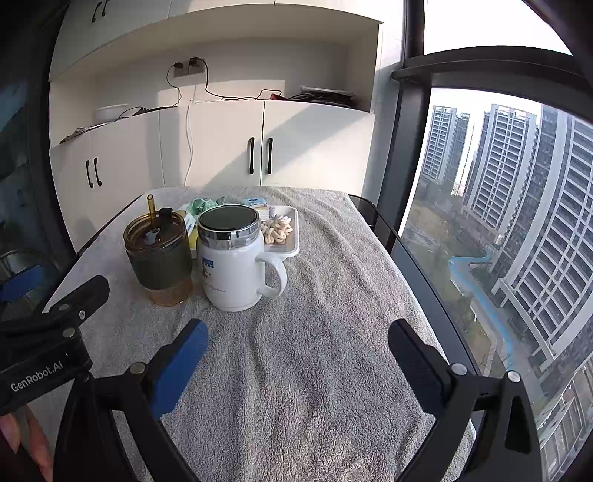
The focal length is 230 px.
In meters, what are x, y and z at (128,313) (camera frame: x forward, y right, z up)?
(0.258, -0.248, -0.082)

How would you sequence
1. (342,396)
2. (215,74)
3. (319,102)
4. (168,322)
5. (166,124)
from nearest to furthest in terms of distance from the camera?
1. (342,396)
2. (168,322)
3. (166,124)
4. (319,102)
5. (215,74)

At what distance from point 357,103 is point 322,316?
0.857 metres

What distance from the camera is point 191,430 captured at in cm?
15.7

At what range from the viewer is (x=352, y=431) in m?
0.174

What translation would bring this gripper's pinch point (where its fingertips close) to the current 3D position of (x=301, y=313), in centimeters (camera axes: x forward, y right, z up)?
(17.3, 0.4, -4.0)

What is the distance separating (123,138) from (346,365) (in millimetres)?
999

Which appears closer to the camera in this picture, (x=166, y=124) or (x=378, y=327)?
(x=378, y=327)

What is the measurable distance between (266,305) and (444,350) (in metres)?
0.268

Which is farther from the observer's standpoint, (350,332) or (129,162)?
(129,162)

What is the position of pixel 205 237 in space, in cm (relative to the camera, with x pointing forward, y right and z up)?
(23.8, -10.2, 2.2)

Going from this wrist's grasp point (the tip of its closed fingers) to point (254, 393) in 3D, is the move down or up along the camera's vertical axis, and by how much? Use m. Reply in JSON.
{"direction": "down", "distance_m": 0.106}

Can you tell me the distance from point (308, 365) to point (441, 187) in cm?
85.8

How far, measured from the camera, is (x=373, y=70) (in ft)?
1.893

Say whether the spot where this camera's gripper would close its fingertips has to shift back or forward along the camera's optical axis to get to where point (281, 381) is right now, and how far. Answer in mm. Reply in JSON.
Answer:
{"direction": "forward", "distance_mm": 87}

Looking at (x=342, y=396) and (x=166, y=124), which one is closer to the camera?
(x=342, y=396)

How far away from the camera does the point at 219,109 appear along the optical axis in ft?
1.993

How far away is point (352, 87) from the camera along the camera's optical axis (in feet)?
2.563

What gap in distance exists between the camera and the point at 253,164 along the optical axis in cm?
72.8

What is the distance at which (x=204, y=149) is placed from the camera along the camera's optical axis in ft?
2.249

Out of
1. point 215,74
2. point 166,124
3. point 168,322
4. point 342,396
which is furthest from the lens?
point 215,74

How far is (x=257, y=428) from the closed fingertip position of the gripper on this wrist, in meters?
0.143

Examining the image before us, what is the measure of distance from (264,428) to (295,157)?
0.760 meters

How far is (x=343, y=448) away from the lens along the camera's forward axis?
0.159 metres

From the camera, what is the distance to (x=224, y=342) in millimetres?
250

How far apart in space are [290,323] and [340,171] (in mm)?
651

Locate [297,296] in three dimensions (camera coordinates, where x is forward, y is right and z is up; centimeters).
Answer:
(32.8, -0.1, -5.7)
